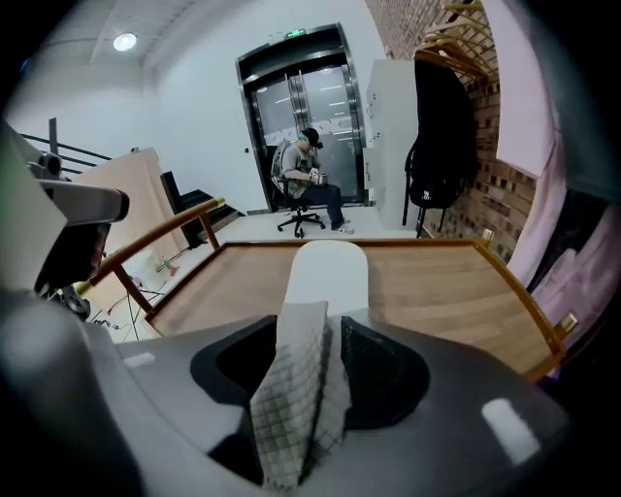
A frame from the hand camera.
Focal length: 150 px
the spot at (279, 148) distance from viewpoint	142.8 cm
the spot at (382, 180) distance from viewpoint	139.8 cm
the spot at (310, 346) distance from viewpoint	12.1 cm
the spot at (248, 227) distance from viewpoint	259.4 cm
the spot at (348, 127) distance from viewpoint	201.0 cm
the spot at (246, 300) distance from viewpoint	22.0 cm
